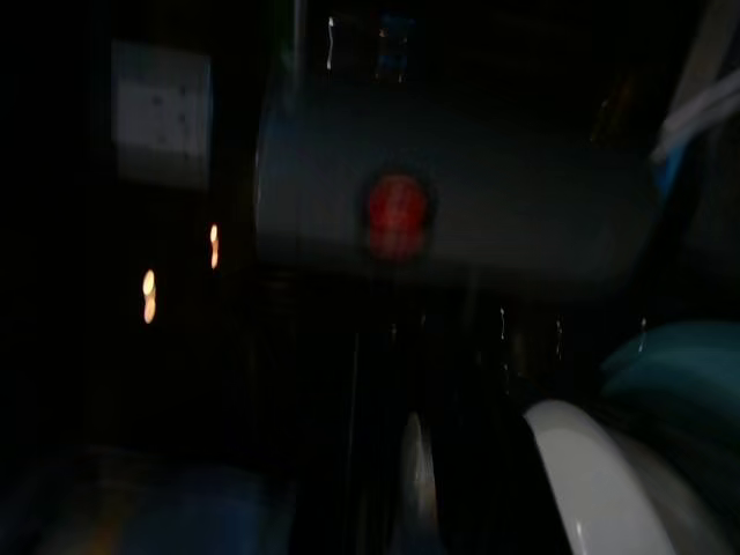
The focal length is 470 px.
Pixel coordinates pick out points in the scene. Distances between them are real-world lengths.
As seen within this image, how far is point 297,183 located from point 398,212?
55 mm

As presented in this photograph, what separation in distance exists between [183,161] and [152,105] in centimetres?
4.7

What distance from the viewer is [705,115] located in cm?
26.7

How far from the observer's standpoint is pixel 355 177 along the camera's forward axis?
0.246 m

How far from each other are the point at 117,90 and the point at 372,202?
25.1cm

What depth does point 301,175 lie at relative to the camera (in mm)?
247

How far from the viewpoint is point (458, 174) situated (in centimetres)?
25.5

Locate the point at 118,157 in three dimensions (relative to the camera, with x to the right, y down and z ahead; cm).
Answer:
(-20.7, -9.5, 37.8)

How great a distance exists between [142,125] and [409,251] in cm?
25.5

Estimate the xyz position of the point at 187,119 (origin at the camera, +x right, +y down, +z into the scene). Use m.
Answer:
(-0.149, -0.124, 0.374)

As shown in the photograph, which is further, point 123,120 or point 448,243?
point 123,120

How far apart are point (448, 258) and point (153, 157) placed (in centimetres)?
26.4

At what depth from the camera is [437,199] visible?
0.826 ft

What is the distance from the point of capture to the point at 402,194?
0.817 feet

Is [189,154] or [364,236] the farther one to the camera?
[189,154]

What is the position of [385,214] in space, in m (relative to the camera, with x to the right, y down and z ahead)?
(0.006, -0.033, 0.251)

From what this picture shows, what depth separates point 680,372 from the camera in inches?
8.77

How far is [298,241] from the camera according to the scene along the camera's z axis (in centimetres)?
26.4

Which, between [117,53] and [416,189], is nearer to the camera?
[416,189]

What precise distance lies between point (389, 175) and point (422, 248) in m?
0.044

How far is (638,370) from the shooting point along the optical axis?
24.5cm
